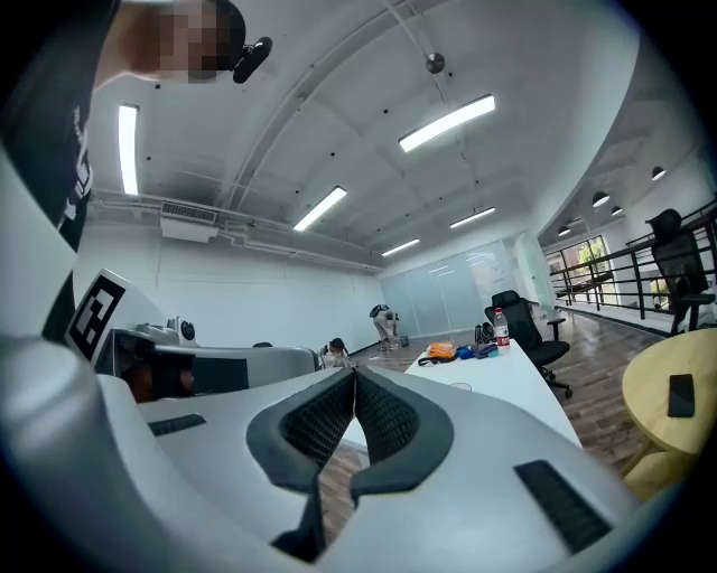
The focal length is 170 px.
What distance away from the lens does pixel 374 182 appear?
3.395m

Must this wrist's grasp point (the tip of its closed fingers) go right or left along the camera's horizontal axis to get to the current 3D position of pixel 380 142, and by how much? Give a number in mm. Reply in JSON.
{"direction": "right", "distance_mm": 439}

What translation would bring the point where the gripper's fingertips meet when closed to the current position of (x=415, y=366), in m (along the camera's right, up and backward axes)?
(0.359, -0.435, -0.802)

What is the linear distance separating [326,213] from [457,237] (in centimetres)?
419.8

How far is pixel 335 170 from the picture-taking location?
287.4cm

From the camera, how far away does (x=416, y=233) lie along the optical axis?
19.156ft

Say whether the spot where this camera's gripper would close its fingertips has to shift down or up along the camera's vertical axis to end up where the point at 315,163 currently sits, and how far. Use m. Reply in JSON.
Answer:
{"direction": "up", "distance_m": 2.204}

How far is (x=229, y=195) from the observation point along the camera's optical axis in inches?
92.98

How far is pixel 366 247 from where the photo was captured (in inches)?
238.16

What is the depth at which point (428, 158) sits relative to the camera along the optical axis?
2.846 metres

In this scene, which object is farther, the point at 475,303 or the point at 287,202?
the point at 475,303

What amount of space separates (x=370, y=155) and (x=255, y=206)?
2.565m

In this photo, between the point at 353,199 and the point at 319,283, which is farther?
the point at 319,283

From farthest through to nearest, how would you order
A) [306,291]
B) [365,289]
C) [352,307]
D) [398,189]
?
[365,289] > [352,307] > [306,291] > [398,189]

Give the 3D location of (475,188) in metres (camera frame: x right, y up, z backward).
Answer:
(3.345, 2.663, -3.753)

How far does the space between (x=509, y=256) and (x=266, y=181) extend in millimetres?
6436

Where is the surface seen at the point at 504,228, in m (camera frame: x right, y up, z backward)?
(4.511, 1.670, -3.994)

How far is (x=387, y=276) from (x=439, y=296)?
217.0 centimetres

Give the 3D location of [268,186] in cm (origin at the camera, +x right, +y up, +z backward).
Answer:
(-167.0, 188.0, -277.5)

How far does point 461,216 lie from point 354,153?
4.182 metres

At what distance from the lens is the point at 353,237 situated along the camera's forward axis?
5.558 meters

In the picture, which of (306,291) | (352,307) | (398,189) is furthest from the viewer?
(352,307)

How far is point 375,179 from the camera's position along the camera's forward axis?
330.4 cm

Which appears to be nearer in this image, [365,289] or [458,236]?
[458,236]

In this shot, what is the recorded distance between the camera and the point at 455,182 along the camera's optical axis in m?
3.580

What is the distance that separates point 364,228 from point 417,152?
2.778 m

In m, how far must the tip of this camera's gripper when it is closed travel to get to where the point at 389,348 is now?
5.074
